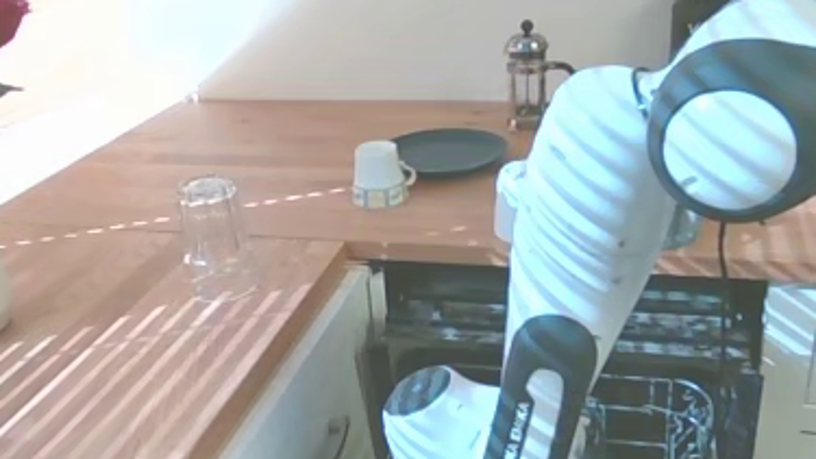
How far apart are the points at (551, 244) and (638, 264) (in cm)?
6.5
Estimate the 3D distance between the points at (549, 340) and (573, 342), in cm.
1.7
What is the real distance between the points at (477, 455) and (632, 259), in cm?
23.5
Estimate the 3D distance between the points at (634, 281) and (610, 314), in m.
0.032
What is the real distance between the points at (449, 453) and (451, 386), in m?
0.060
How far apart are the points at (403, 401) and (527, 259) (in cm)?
20.7
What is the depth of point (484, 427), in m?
0.771
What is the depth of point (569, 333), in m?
0.618
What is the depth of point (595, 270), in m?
0.622
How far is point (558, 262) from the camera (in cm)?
62.9
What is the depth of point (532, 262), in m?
0.646
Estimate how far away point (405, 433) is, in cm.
76.7
